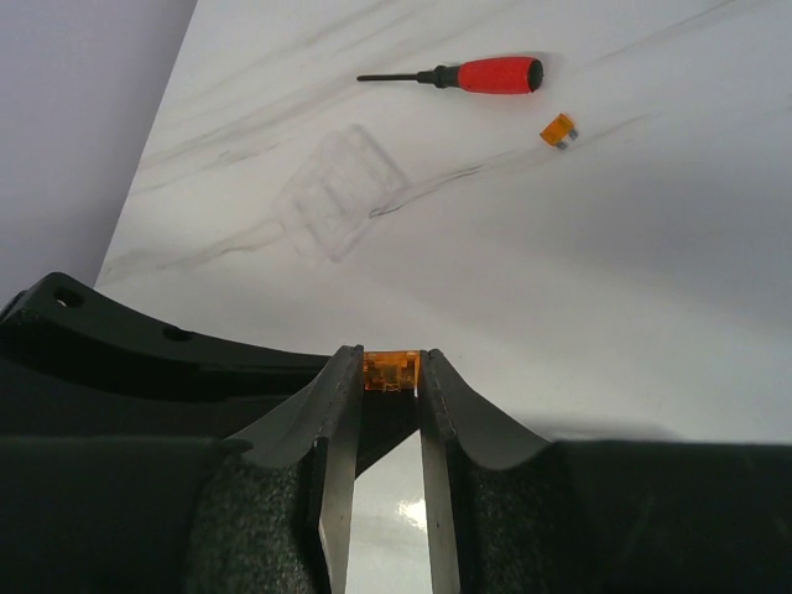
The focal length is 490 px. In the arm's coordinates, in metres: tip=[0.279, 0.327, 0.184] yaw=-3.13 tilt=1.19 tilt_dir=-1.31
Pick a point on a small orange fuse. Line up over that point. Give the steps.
Small orange fuse: at (389, 371)
Going straight down, the gripper lands at: (381, 359)
Gap right in the picture ≈ 0.003 m
Gap up in the picture ≈ -0.004 m
Picture right, in the arm's axes = (cos(yaw), sin(yaw)) = (cos(-3.13), sin(-3.13)) = (-1.000, -0.012)
Picture up, in the arm's axes = (-sin(yaw), cos(yaw)) = (0.012, -1.000)
Move = gap right × picture right + gap up × picture up = 0.003 × (-1.000, -0.012) + (-0.004) × (0.012, -1.000) = (-0.003, 0.004) m
Target = tip + move = (0.279, 0.327) + (-0.003, 0.004) = (0.276, 0.331) m
Distance to move = √((-0.003)² + 0.004²) = 0.005 m
Already lined up (within 0.02 m)? 0.005 < 0.02, so yes
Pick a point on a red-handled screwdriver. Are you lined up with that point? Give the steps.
Red-handled screwdriver: at (515, 74)
Going straight down, the gripper lands at: (381, 359)
Gap right in the picture ≈ 0.006 m
Gap up in the picture ≈ 0.194 m
Picture right, in the arm's axes = (cos(yaw), sin(yaw)) = (cos(-3.13), sin(-3.13)) = (-1.000, -0.012)
Picture up, in the arm's axes = (-sin(yaw), cos(yaw)) = (0.012, -1.000)
Move = gap right × picture right + gap up × picture up = 0.006 × (-1.000, -0.012) + 0.194 × (0.012, -1.000) = (-0.004, -0.194) m
Target = tip + move = (0.279, 0.327) + (-0.004, -0.194) = (0.275, 0.133) m
Distance to move = √((-0.004)² + (-0.194)²) = 0.194 m
Lined up (within 0.02 m)? 0.194 ≥ 0.02, so no
